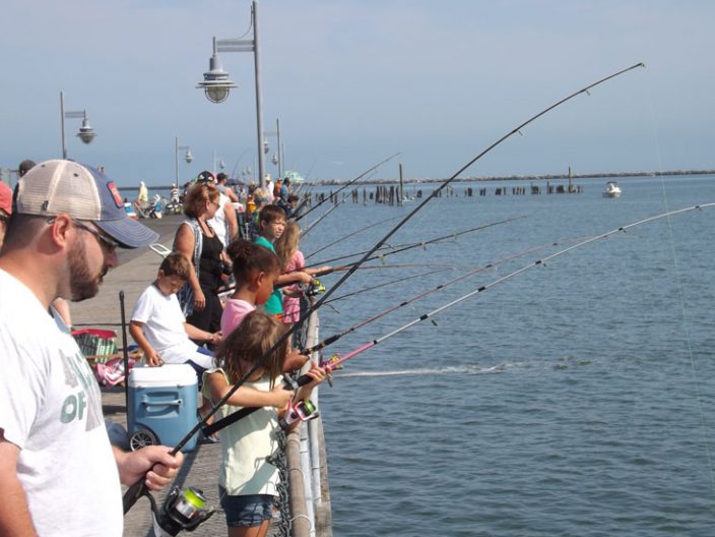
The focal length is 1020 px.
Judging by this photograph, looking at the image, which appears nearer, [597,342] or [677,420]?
[677,420]

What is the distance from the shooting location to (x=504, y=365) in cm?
1693

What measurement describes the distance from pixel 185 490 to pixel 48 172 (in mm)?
1355

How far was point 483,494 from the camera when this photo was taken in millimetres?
10479

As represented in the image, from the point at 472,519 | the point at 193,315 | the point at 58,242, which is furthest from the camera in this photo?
the point at 472,519

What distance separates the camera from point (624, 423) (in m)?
13.1

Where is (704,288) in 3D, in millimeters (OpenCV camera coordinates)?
(9421, 539, 27823)

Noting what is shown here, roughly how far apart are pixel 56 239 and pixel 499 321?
2015 centimetres

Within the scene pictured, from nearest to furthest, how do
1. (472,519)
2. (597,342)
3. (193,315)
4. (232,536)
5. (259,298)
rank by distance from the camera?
(232,536)
(259,298)
(193,315)
(472,519)
(597,342)

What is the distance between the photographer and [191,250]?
23.3 ft

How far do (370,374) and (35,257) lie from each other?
13973mm

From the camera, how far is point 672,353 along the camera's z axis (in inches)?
698

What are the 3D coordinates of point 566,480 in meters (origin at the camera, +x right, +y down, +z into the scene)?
(2.22, 2.25, 10.88)

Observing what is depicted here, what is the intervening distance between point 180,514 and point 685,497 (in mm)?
8383

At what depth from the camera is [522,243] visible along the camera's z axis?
4829 centimetres

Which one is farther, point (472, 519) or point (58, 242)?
point (472, 519)

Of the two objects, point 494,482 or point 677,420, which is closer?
point 494,482

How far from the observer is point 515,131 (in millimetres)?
5751

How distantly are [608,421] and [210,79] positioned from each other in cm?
691

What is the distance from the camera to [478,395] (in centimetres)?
1462

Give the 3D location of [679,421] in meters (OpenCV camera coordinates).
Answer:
(4.15, 1.97, 13.17)

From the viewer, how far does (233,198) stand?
17.0 m

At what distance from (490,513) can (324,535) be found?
167 inches
